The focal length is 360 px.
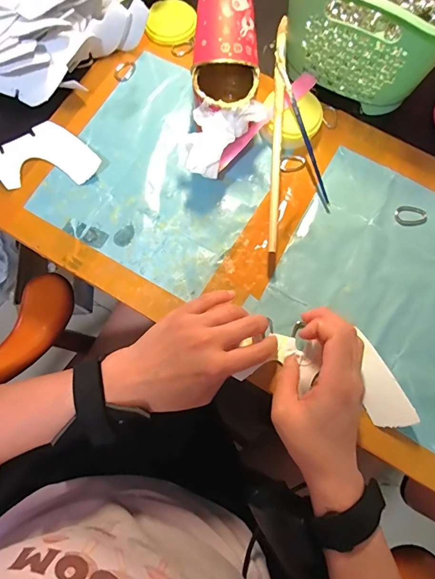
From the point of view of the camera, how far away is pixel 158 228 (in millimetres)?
390

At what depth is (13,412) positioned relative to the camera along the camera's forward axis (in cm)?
29.1

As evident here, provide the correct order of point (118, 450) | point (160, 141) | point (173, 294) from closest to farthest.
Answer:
point (173, 294) → point (160, 141) → point (118, 450)

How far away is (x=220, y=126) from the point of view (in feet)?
1.158

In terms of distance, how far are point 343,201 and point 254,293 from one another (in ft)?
0.473

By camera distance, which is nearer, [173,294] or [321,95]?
[173,294]

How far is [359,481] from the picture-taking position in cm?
29.2

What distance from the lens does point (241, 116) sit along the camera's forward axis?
353 mm

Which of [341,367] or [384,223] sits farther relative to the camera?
[384,223]

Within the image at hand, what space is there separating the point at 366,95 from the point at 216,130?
6.94 inches

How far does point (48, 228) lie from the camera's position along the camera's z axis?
0.393 m

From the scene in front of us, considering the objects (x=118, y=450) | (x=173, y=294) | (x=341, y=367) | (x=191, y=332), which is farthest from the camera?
(x=118, y=450)

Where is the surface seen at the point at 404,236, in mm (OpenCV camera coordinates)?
(200, -57, 386)

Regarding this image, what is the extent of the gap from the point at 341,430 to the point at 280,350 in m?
0.096

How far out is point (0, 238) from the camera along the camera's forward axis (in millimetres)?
1100

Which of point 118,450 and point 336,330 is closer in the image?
point 336,330

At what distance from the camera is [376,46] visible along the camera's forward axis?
0.332m

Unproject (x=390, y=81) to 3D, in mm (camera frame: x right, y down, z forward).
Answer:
(171, -206, 358)

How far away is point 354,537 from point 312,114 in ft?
1.296

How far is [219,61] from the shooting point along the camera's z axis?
34.0 centimetres

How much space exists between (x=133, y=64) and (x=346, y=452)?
476mm

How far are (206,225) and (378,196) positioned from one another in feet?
0.626

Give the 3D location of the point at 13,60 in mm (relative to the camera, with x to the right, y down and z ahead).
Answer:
(-214, -241, 379)
